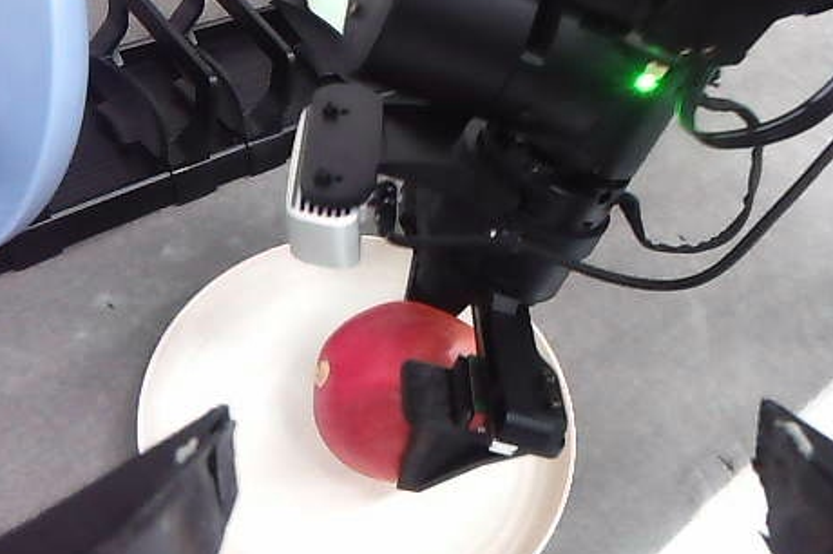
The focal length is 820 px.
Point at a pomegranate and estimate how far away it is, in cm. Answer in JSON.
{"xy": [363, 426], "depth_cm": 34.5}
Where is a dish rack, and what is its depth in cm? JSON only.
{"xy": [243, 76], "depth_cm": 52.1}
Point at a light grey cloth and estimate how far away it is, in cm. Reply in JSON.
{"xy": [22, 372], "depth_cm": 38.6}
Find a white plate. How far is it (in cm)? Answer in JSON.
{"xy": [332, 553], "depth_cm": 36.5}
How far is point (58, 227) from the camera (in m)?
0.420
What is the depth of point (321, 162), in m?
0.256
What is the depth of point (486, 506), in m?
0.396
